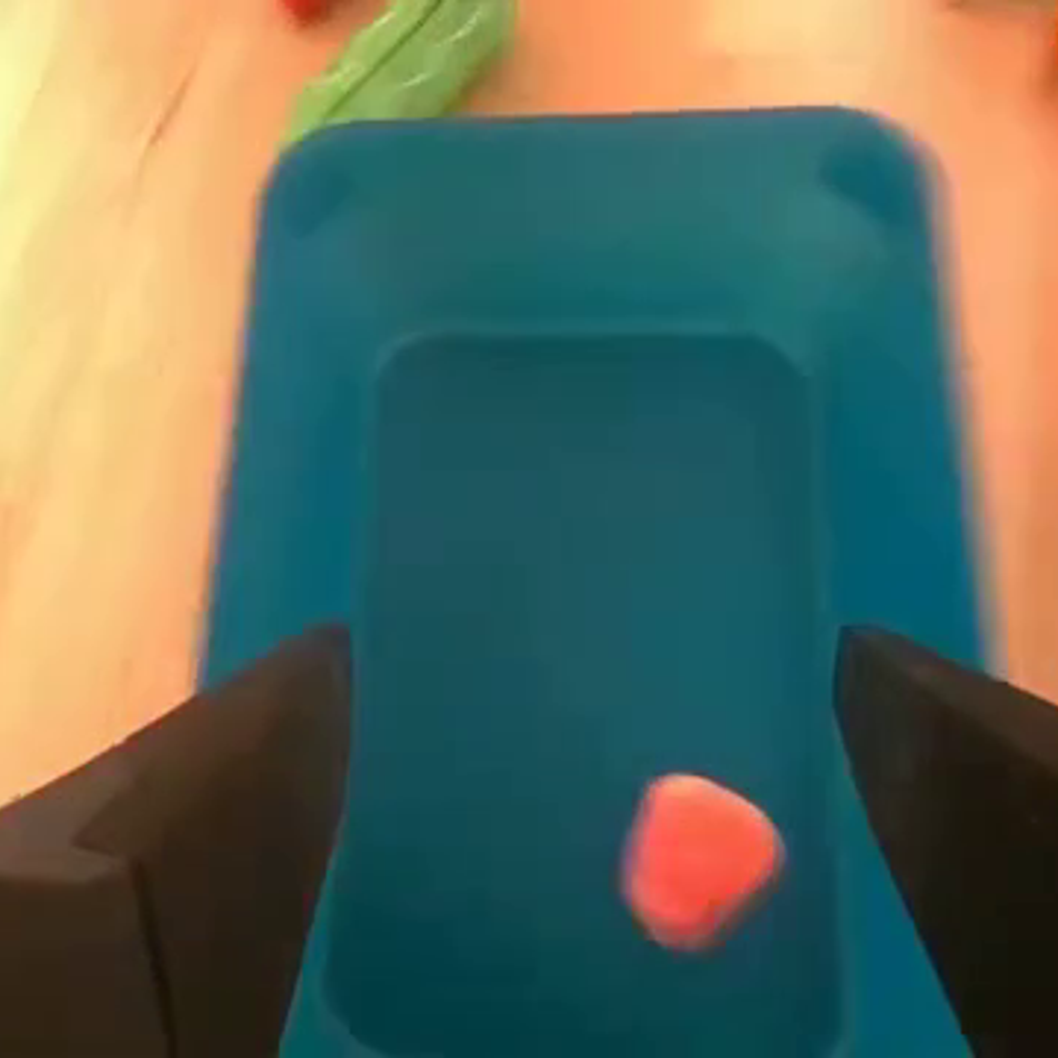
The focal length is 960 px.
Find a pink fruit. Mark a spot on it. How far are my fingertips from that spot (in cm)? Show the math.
Where the fingertips would meet: pixel (578, 691), depth ≈ 10.9 cm
Pink fruit: pixel (700, 853), depth ≈ 17.8 cm
Forward = object depth − fingertip depth = 17.8 − 10.9 = 6.9 cm
Right of the fingertips ≈ 3.0 cm
Down from the fingertips ≈ 4.2 cm
Distance = √(forward² + right² + down²) = √(6.9² + 3.0² + 4.2²) = 8.6 cm
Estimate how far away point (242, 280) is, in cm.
25.9
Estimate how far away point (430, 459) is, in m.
0.236
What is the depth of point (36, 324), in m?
0.259
